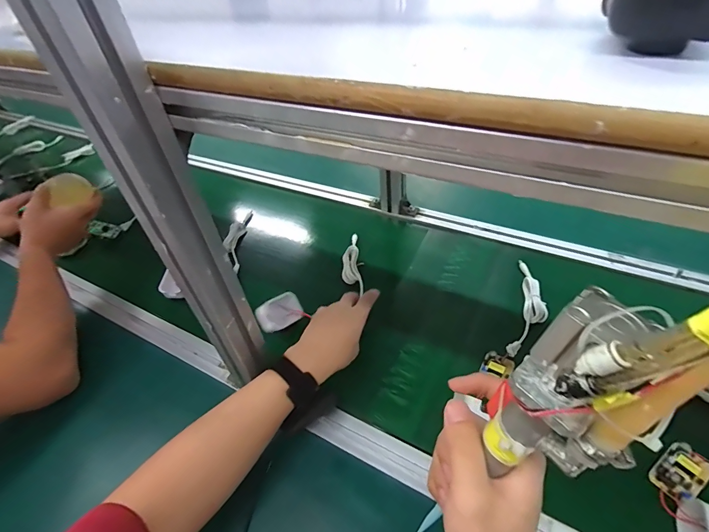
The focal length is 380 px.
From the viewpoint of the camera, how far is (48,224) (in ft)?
2.10

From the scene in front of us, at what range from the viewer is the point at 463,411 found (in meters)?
0.25

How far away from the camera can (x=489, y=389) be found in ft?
0.87

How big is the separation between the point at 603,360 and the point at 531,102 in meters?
0.10

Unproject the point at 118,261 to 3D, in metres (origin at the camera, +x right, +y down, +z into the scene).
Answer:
(-0.526, -0.010, 0.847)

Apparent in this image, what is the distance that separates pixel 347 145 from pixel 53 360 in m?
0.54

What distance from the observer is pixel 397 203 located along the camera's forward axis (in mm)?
758

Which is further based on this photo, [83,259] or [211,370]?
[83,259]

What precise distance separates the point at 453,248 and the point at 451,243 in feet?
0.04

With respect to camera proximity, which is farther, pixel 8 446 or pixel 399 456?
pixel 8 446

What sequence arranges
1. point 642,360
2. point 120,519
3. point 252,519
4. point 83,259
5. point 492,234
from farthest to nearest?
point 83,259, point 492,234, point 252,519, point 120,519, point 642,360

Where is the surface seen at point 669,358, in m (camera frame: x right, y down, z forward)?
(0.109, 0.032, 0.132)

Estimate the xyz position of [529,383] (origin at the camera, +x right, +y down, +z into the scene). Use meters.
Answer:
(0.090, 0.061, 0.196)

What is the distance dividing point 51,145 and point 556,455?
166.7 cm

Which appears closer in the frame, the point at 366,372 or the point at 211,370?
the point at 366,372

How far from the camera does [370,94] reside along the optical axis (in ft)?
0.60

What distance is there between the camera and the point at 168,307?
2.986ft

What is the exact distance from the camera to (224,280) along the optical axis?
14.33 inches

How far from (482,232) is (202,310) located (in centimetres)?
52.7

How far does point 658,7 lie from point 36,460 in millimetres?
757

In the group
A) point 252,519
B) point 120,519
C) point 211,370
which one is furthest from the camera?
point 211,370

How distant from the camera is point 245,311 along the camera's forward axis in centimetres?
41.4

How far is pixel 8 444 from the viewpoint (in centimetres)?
52.9
